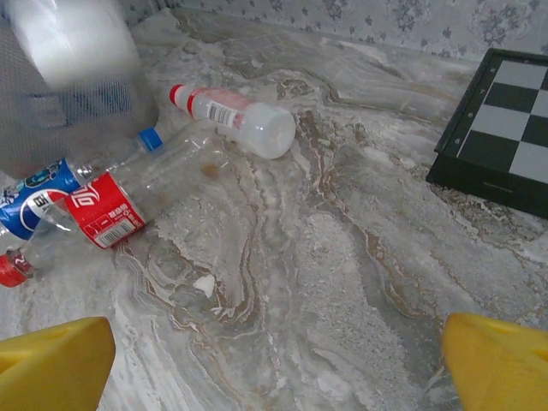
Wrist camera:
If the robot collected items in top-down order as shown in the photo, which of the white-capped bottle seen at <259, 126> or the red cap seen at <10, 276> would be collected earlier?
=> the white-capped bottle
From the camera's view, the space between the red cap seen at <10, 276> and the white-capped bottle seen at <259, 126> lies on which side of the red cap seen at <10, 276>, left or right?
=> right
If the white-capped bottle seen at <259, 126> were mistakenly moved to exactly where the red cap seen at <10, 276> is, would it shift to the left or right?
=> left
